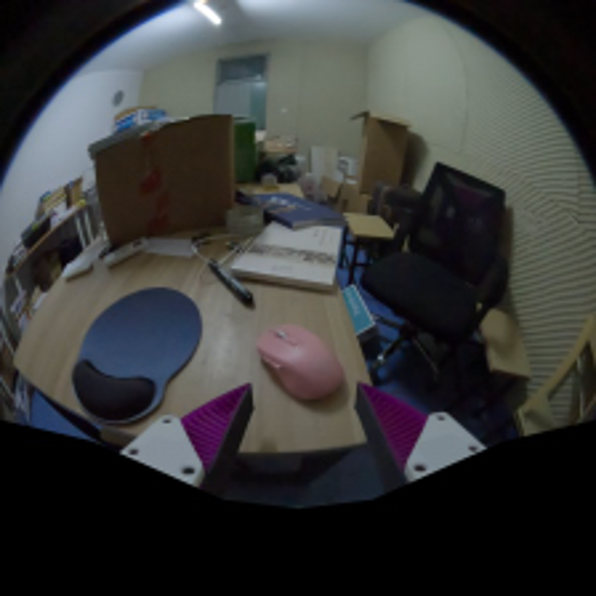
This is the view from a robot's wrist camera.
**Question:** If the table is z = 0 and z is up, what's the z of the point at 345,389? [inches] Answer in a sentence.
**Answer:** It's 0 in up.

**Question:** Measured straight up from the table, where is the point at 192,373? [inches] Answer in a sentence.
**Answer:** It's 0 in up.

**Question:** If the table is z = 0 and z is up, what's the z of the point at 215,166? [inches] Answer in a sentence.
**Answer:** It's 6 in up.

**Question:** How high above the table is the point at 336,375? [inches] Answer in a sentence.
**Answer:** It's 1 in up.

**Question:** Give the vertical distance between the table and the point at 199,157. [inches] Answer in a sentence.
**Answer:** Its height is 8 in.

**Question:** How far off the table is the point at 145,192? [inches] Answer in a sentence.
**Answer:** It's 5 in up.

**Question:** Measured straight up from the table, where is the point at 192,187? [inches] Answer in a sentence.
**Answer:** Its height is 5 in.

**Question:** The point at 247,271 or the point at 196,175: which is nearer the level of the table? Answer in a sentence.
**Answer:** It's the point at 247,271.

